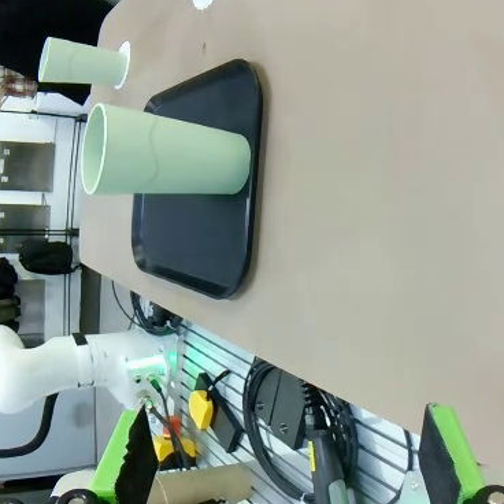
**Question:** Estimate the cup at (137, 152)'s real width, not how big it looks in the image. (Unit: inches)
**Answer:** Approx. 2.8 in

